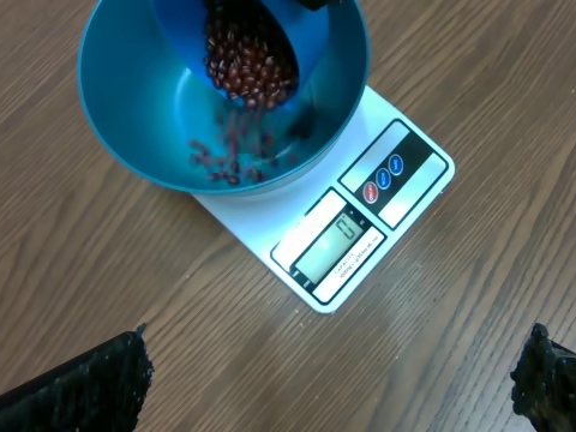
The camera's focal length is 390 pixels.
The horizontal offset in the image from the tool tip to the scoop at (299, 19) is 1.9 cm left.
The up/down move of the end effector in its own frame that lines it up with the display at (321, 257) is 7.7 cm down.
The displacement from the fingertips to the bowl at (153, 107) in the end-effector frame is 13.0 cm left, 2.2 cm up and 20.5 cm forward.
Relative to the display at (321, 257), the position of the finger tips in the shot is lower.
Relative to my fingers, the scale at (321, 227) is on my left.
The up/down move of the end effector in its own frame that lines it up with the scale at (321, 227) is 5.9 cm down.
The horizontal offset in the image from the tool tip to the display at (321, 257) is 1.3 cm left.
